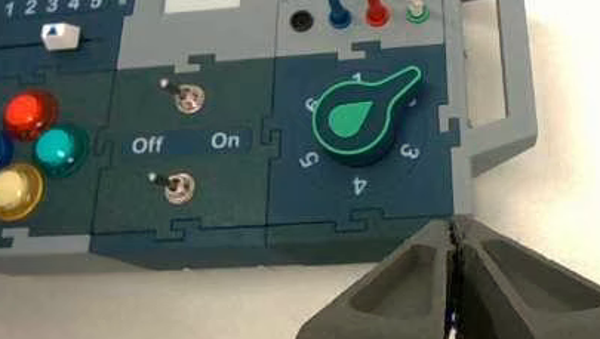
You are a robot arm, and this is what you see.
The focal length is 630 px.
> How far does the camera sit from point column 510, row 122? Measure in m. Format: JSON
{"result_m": 0.322}
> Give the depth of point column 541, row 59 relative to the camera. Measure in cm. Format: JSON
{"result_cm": 41.7}
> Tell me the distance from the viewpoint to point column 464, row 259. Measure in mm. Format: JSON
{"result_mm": 117}
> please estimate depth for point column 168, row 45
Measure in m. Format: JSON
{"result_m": 0.395}
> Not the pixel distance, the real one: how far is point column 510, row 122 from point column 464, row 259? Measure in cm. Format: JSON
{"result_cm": 22.4}
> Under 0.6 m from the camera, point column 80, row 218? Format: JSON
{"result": true}
